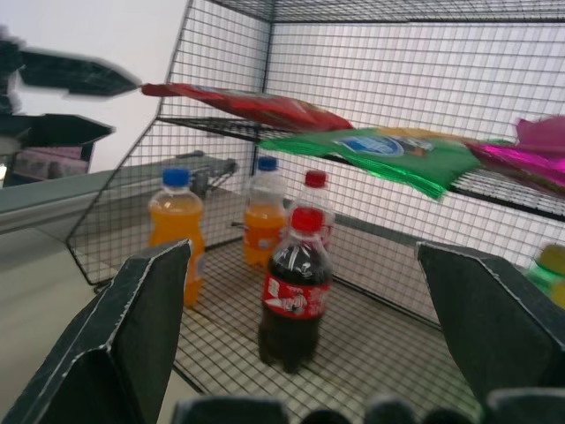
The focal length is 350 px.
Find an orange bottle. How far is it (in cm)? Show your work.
Position in the image: (175, 208)
Opposite edges: (150, 237), (201, 236)
Span in the image = √((201 - 150)² + (237 - 236)²) = 51 px
True span ≈ 5.5 cm
Distance from the camera = focal length · true span / span in the image = 350 · 5.5 / 51 = 37.7 cm
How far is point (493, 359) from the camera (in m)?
0.070
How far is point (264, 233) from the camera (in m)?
0.464
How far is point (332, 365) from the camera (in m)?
0.337
